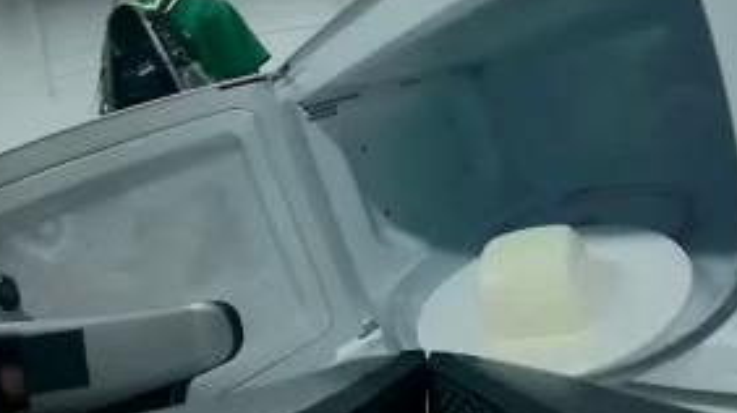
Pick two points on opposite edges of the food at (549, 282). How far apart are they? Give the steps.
Physical span ≈ 5.5 cm
Opposite edges: (479, 282), (589, 282)
Apparent span = 589 − 479 = 110 px
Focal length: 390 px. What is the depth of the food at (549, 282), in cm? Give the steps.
Depth = focal length × physical span ÷ apparent span = 390 × 5.5 ÷ 110 = 19.5 cm
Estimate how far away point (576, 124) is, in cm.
41.2
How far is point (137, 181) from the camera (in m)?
0.241
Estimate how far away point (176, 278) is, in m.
0.252
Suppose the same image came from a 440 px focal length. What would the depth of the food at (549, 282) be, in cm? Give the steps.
Depth = focal length × physical span ÷ apparent span = 440 × 5.5 ÷ 110 = 22.0 cm
